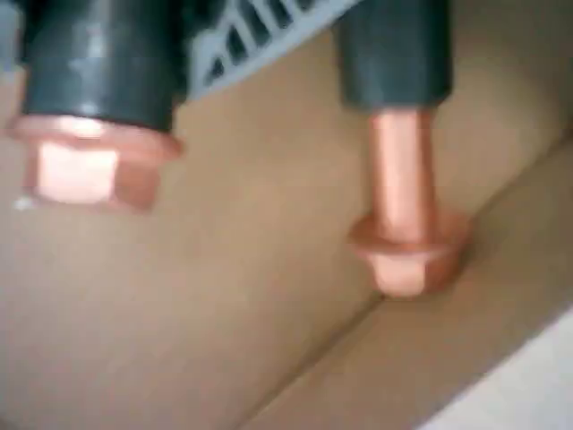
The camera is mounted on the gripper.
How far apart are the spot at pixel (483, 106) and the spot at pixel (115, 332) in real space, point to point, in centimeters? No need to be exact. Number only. 19
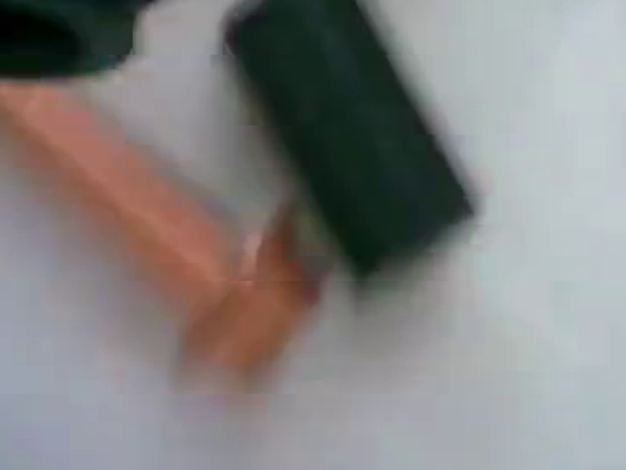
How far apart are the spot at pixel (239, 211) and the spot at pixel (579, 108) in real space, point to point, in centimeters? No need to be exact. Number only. 10
